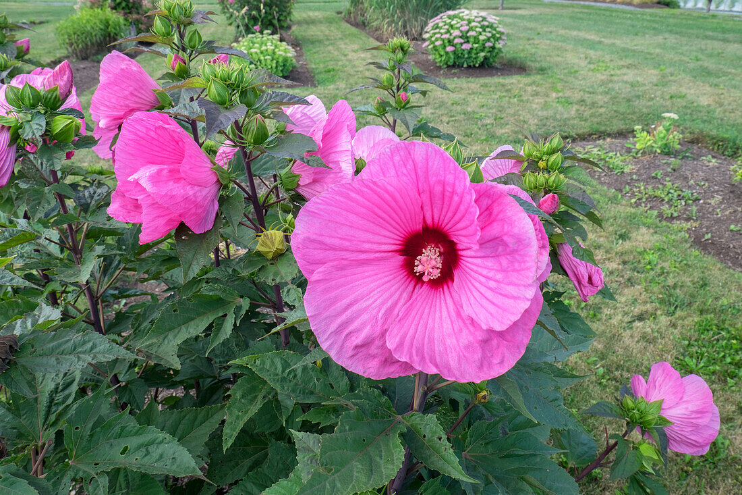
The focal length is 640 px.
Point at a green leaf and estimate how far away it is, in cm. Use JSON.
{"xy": [67, 351], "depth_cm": 69.3}
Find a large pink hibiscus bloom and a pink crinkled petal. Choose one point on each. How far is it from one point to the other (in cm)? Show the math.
Large pink hibiscus bloom: at (418, 269), depth ≈ 55.7 cm
Pink crinkled petal: at (498, 261), depth ≈ 51.3 cm
Difference across the image ≈ 6.0 cm
Depth difference = 55.7 - 51.3 = 4.4 cm
Total distance = sqrt(difference across the image^2 + depth difference^2) = sqrt(6.0^2 + 4.4^2) = 7.4 cm
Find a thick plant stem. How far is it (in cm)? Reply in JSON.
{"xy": [407, 453], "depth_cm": 72.7}
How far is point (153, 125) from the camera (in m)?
0.659
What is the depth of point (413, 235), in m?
0.563
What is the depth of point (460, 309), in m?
0.538
